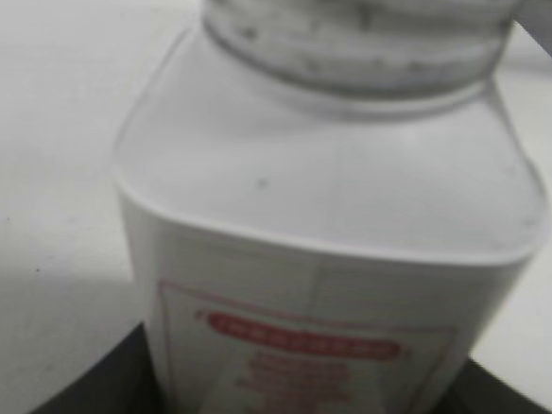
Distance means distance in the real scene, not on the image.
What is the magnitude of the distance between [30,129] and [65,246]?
0.069 meters

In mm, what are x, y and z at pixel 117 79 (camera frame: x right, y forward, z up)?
(-80, 233, 64)

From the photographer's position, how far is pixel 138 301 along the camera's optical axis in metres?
0.142

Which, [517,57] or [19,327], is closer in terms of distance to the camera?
[19,327]

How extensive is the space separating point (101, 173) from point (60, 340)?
72mm

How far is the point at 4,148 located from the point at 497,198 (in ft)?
0.679

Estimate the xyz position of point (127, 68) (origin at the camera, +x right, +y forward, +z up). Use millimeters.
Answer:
(-78, 242, 73)

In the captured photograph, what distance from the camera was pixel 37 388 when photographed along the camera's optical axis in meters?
0.121

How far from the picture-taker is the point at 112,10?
290 millimetres

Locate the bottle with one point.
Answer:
(328, 200)

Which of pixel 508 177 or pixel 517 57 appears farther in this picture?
pixel 517 57

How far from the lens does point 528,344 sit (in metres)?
0.153

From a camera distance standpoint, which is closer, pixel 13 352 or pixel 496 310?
pixel 13 352

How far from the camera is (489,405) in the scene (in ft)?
0.254

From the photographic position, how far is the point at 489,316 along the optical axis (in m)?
0.155

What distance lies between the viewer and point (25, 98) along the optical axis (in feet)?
0.691

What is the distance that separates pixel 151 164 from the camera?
18.5cm

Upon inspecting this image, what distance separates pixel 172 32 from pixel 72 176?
0.139m
